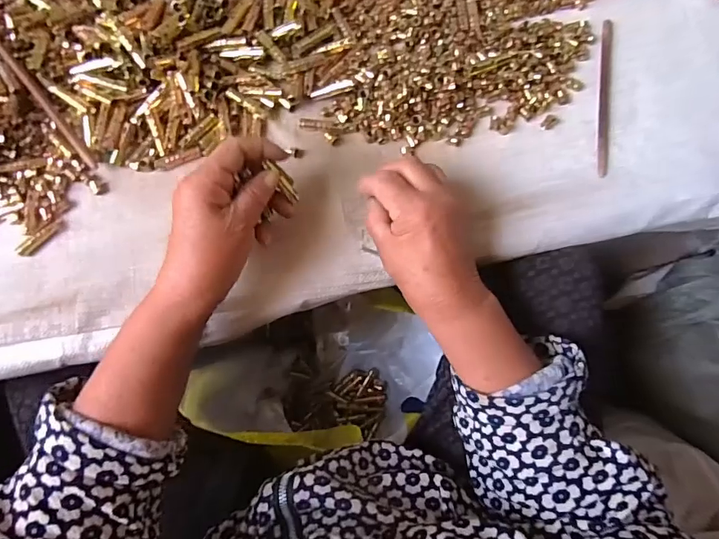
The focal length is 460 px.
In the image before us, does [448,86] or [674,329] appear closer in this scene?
[448,86]

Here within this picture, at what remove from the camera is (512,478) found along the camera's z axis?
0.33 meters

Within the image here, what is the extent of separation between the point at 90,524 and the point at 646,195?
0.47 metres

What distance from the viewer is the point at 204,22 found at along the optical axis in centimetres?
38.9

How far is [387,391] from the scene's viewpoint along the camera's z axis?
24.91 inches

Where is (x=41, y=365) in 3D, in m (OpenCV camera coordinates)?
(-0.257, 0.078, 0.369)

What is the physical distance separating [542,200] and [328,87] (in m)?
0.21

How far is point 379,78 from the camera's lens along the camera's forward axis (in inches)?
15.83

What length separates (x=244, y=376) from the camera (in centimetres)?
58.2

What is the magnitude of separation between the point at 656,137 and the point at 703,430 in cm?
44.3

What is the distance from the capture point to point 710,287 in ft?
1.95

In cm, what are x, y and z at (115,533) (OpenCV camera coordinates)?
(-15.3, 16.6, 28.7)

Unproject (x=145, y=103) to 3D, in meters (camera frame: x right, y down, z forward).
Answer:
(-0.186, -0.145, 0.396)

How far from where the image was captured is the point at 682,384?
2.017 feet

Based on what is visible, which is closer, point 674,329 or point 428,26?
point 428,26

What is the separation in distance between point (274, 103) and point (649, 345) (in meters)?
0.57

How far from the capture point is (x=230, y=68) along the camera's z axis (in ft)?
1.32

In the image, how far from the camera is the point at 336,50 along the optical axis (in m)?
0.41

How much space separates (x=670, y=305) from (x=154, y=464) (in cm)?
65.7

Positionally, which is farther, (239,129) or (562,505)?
(239,129)

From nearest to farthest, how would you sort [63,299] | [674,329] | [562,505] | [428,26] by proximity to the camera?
[562,505] < [63,299] < [428,26] < [674,329]

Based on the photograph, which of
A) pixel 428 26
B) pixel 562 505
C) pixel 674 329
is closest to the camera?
pixel 562 505

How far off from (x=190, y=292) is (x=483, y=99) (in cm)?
29.1
